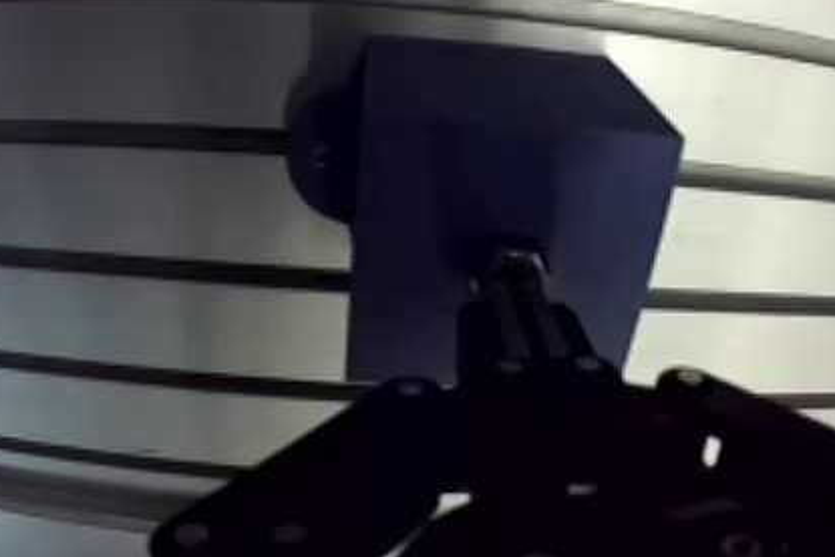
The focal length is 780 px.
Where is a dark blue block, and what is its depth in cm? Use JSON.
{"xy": [520, 149], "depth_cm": 16.9}
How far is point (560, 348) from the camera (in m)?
0.146
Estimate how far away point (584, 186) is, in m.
0.173
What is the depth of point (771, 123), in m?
0.236
